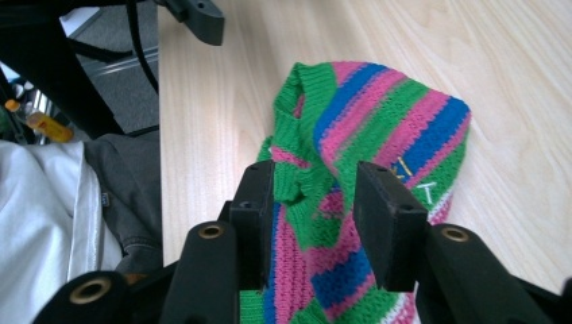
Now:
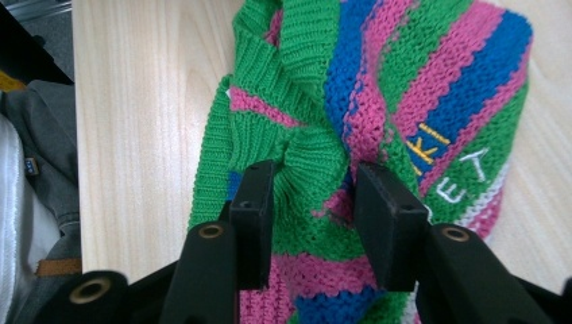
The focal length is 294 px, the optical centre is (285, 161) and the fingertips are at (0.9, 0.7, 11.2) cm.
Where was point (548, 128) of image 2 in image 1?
[490, 174]
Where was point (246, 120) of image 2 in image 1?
[281, 167]
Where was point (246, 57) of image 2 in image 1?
[281, 127]
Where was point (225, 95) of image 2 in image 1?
[268, 150]
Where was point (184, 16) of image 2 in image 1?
[237, 94]
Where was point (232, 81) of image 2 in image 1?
[273, 141]
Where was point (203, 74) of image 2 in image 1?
[250, 134]
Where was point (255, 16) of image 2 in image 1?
[288, 98]
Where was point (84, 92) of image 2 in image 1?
[166, 144]
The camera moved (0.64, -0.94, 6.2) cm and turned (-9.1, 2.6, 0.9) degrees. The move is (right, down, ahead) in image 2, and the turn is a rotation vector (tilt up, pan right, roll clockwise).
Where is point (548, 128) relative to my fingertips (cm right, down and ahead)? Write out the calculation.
In image 1: (490, 174)
Lens distortion: small
Corrected for the turn = (490, 174) rotated by (9.1, -2.6, -0.9) degrees = (472, 124)
Shift in x = 472 - 548 = -76 px
Pixels from centre = 472 - 285 = 187 px
Depth = (focal length * move right - pixels from centre * move ahead) / shift = (294 * 0.64 - 187 * 6.2) / (-76) = (188.16 - 1159.4) / (-76) = -971.24 / (-76) = 12.8 cm
Right of the camera ≈ 11.6 cm
Down from the camera ≈ -1.4 cm
Offset = (right, down, depth) - fingertips = (11.6, -1.4, 12.8) - (0.9, 0.7, 11.2) = (10.7, -2.1, 1.6) cm
If I closed now, would that point be between the fingertips? no
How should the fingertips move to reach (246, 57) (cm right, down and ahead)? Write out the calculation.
In image 1: (281, 127)
Lens distortion: small
Corrected for the turn = (281, 127) rotated by (9.1, -2.6, -0.9) degrees = (266, 78)
Shift in y = 78 - 57 = 21 px
Pixels from centre = 78 - 161 = -83 px
Depth = (focal length * move down - pixels from centre * move ahead) / shift = (294 * (-0.94) - (-83) * 6.2) / 21 = (-276.36 - (-514.6)) / 21 = 238.24 / 21 = 11.3 cm
Right of the camera = (x - centre x) * depth / focal length = (246 - 285) * 11.3 / 294 = -1.5 cm
Down from the camera = (y - centre y) * depth / focal length = (57 - 161) * 11.3 / 294 = -4.0 cm
Offset = (right, down, depth) - fingertips = (-1.5, -4.0, 11.3) - (0.9, 0.7, 11.2) = (-2.4, -4.7, 0.1) cm
If I closed now, would that point be between the fingertips? no
